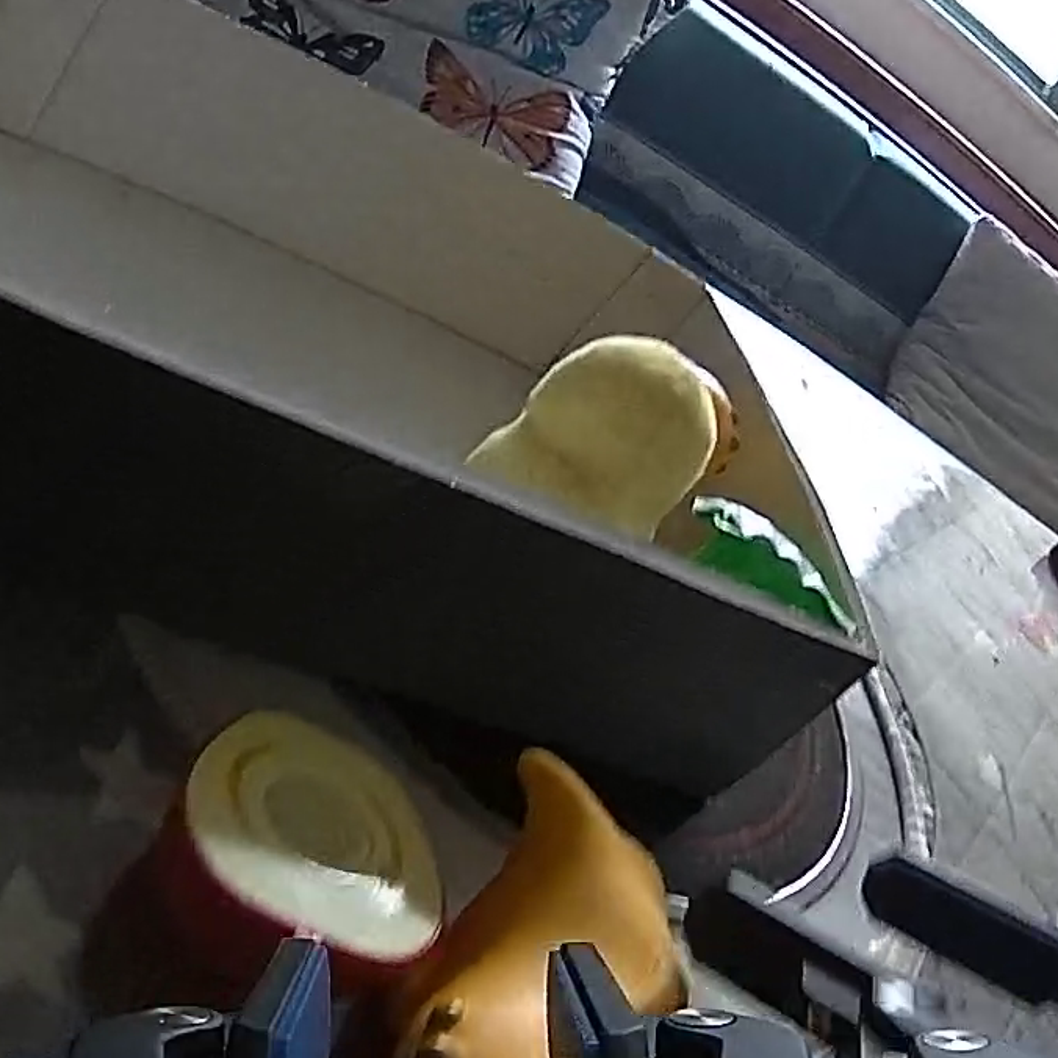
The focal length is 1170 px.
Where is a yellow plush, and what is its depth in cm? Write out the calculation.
Position in the image: (626, 423)
Opposite edges: (543, 377), (676, 503)
Apparent size = √((676 − 543)² + (503 − 377)²) = 183 px
True size ≈ 4.6 cm
Distance from the camera = focal length × true size ÷ apparent size = 1170 × 4.6 ÷ 183 = 29.4 cm
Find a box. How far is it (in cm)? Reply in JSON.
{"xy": [260, 318], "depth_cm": 34.4}
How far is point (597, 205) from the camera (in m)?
1.694
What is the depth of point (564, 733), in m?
0.299
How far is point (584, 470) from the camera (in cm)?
28.1
